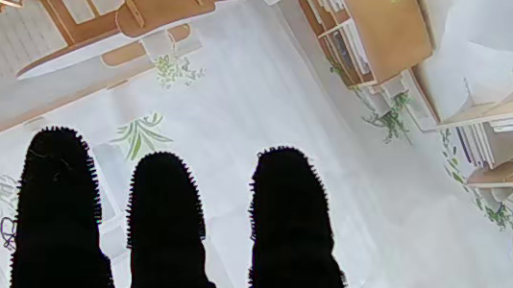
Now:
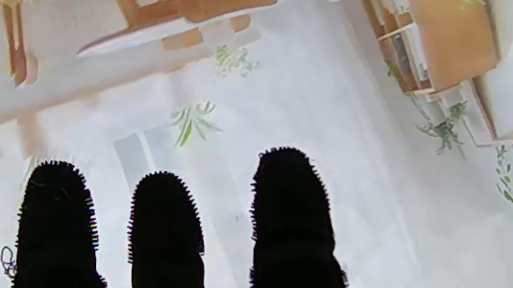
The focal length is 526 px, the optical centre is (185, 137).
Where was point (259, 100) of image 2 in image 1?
[206, 107]
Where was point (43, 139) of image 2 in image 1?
out of view
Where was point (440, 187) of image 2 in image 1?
[391, 175]
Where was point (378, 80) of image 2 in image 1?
[321, 77]
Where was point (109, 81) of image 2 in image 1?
[52, 101]
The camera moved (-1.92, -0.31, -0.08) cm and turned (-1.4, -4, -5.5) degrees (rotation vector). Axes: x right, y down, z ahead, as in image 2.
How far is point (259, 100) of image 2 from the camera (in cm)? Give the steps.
Same point in image 1: (206, 107)
Lens distortion: small
Corrected for the turn = (206, 107) rotated by (1.4, 4, 5.5) degrees = (246, 98)
Shift in x = 246 - 259 = -13 px
Pixels from centre = 246 - 185 = 61 px
Depth = (focal length * move right - pixels from centre * move ahead) / shift = (526 * (-1.92) - 61 * (-0.08)) / (-13) = (-1009.92 - (-4.88)) / (-13) = -1005.04 / (-13) = 77.3 cm
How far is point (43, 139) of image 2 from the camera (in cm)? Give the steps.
Same point in image 1: out of view, so can't triangulate
Estimated depth ≈ 67.6 cm
